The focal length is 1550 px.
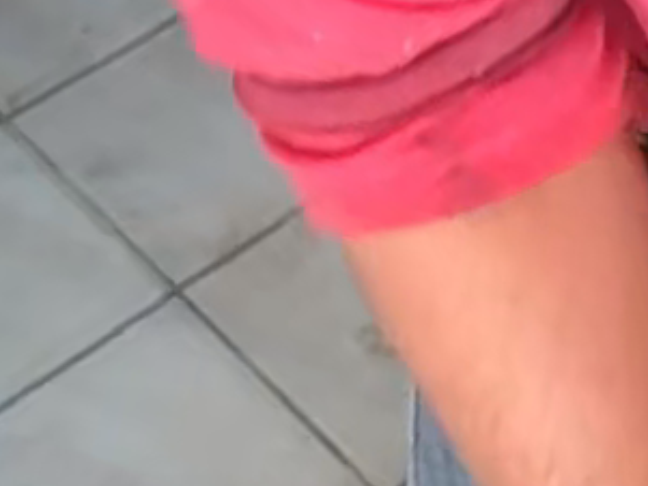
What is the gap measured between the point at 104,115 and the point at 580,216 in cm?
123.7

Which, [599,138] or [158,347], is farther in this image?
[158,347]

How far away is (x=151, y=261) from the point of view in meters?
1.50

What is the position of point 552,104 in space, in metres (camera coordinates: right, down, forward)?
(0.062, -0.038, 0.421)

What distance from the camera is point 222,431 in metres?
1.38

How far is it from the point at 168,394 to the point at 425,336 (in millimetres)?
1004

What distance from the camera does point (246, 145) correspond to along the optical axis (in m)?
1.59

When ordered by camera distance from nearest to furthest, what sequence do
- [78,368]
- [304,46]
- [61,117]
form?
[304,46] < [78,368] < [61,117]

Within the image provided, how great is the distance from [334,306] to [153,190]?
0.23m

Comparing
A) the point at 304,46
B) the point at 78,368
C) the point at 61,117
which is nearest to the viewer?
the point at 304,46

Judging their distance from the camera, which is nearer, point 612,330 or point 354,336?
point 612,330

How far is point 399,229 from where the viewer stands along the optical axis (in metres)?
0.42

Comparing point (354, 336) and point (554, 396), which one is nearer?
point (554, 396)

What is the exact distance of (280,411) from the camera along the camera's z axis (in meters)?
1.40

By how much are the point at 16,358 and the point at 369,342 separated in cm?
32.8

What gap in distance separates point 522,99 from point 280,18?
70 mm

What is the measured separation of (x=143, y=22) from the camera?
1683 millimetres

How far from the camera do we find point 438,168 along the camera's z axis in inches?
16.12

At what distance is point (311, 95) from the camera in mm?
413

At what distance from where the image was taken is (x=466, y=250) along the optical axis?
41.4 centimetres

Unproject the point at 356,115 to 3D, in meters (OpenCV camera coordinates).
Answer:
(0.008, -0.034, 0.407)

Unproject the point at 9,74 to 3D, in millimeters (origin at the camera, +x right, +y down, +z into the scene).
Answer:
(-343, -184, 1684)

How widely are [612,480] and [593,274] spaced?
5.5 centimetres
